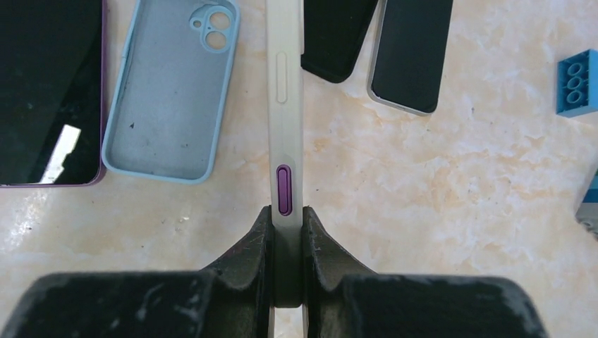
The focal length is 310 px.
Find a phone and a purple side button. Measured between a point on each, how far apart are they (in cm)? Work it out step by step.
Phone: pixel (410, 47), depth ≈ 28.6 cm
Purple side button: pixel (283, 170), depth ≈ 11.1 cm
Gap across the image ≈ 16.0 cm
Depth gap = 28.6 - 11.1 = 17.5 cm
Total distance = sqrt(gap across the image^2 + depth gap^2) = sqrt(16.0^2 + 17.5^2) = 23.7 cm
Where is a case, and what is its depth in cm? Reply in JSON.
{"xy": [163, 129], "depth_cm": 22.7}
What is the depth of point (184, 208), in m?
0.228
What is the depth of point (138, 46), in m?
0.228
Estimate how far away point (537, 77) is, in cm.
33.5
